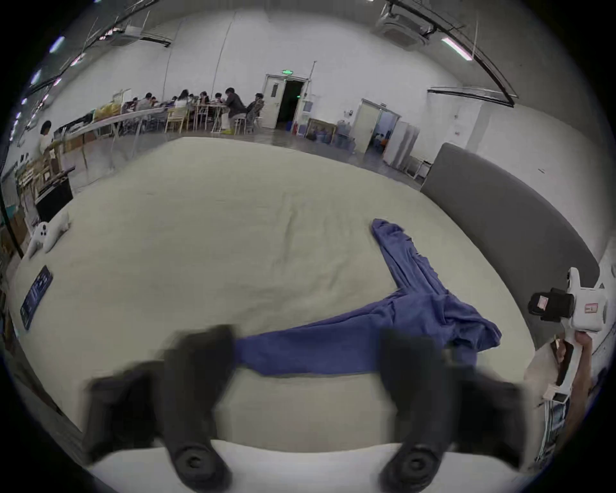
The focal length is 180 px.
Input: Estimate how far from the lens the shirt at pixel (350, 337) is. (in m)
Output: 0.247
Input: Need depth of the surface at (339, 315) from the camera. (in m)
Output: 0.278
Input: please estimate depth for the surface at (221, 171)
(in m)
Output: 0.594
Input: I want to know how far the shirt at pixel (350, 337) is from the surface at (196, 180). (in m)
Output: 0.613
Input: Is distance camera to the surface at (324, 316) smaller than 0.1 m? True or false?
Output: False
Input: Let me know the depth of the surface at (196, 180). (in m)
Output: 0.504
